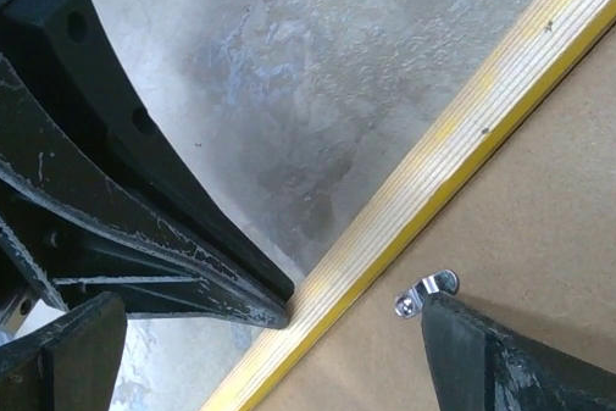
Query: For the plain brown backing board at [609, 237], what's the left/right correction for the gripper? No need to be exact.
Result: 3 in to the right
